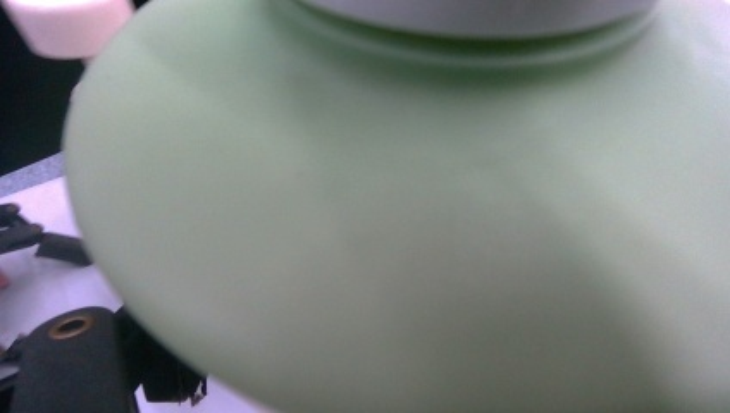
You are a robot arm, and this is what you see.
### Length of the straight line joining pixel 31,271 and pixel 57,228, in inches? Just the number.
1.8

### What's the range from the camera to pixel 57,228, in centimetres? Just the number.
34.8

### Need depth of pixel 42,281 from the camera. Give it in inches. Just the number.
12.3

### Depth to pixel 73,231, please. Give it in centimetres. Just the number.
34.6

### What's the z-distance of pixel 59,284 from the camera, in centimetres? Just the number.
31.2

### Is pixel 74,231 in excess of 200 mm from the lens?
yes

